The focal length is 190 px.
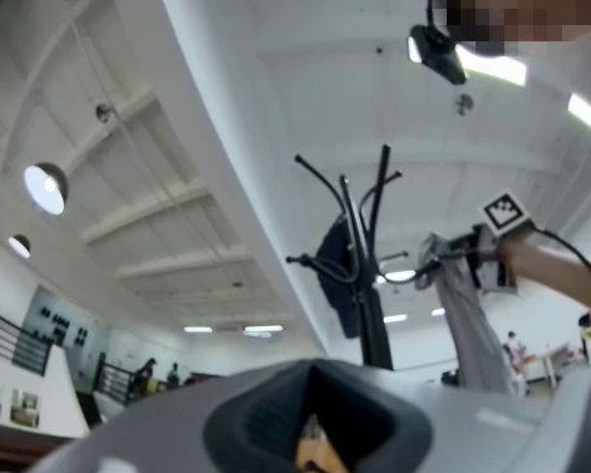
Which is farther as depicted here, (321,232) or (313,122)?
(321,232)

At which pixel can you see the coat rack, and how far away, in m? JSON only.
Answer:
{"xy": [364, 296], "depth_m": 0.303}

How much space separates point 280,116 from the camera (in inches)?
84.14

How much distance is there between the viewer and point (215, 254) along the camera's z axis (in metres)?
3.703

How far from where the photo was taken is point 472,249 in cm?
25.1

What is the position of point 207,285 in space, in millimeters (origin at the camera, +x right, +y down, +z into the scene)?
(-2281, 1209, 4548)

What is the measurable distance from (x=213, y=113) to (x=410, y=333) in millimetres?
6640

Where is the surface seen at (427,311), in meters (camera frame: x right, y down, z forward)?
(4.191, 2.289, 4.872)

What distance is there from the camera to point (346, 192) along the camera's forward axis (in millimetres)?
519

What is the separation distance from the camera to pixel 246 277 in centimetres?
426.8

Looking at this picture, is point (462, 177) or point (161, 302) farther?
point (161, 302)

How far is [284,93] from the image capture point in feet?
6.440

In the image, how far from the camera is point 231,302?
4941mm

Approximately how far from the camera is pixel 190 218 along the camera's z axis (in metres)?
3.275

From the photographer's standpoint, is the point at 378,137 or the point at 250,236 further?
the point at 378,137

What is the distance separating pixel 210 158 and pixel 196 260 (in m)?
3.421

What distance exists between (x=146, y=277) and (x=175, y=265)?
1.520 m

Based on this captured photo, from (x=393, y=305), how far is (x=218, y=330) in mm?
5754

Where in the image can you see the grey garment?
[469, 321]
